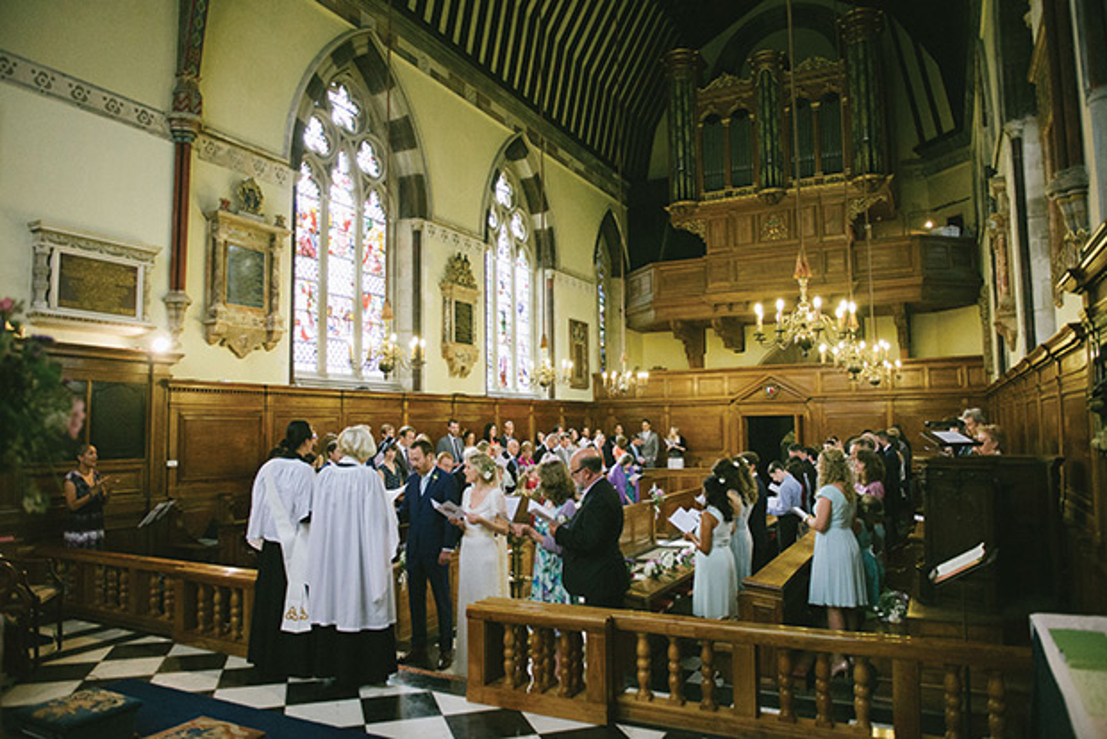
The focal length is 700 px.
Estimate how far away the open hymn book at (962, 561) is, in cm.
313.5
